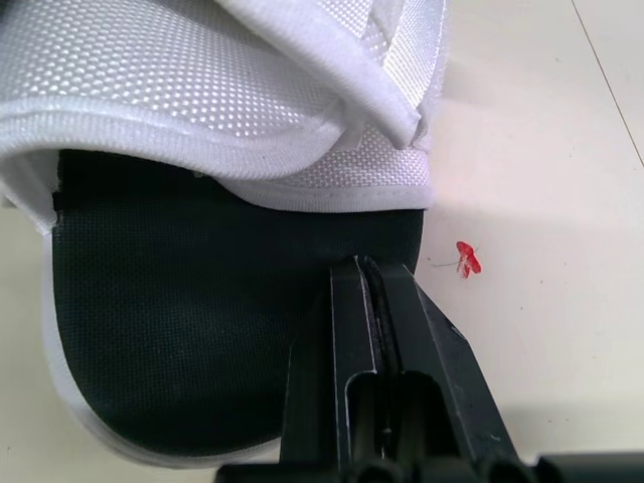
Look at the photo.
depth of the spot at x=137, y=332: 8 cm.
depth order the spot at x=386, y=108 vs the spot at x=452, y=269 - farther: The spot at x=452, y=269.
the spot at x=436, y=316 depth from viewpoint: 7 cm.
measured depth of the spot at x=456, y=257: 14 cm.
depth at the spot at x=187, y=144: 6 cm.
